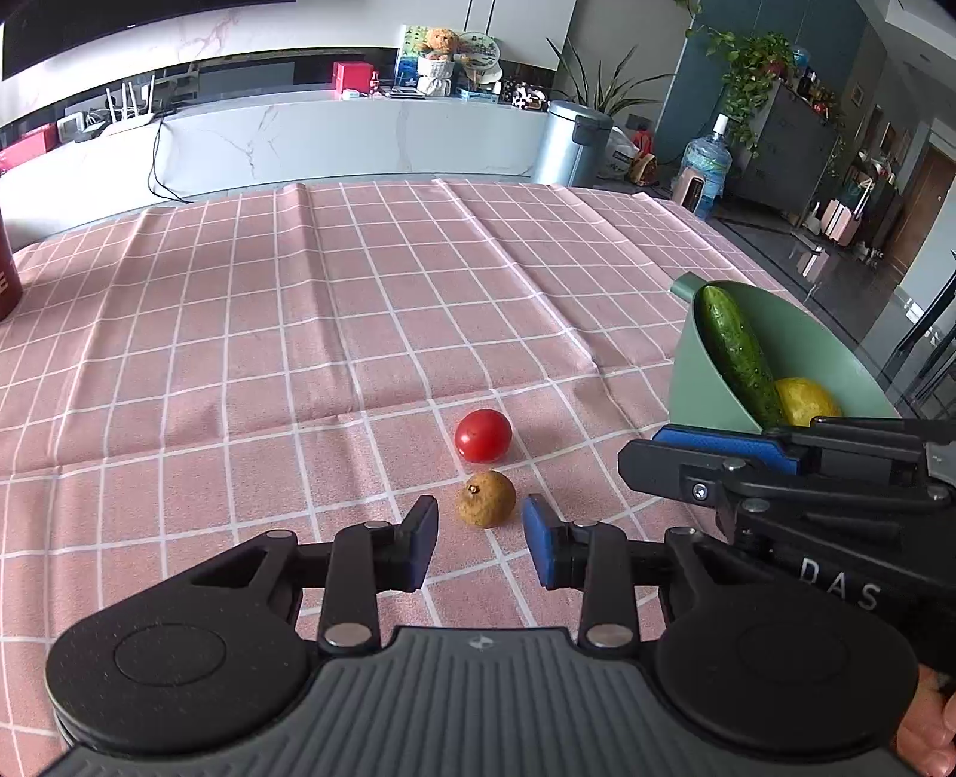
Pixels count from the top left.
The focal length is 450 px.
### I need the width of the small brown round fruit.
My estimate is 2.5 cm.

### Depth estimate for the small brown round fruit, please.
Maybe 19.5 cm.

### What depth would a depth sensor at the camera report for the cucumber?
I'd estimate 24.0 cm.

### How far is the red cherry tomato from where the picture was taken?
Estimated at 22.2 cm.

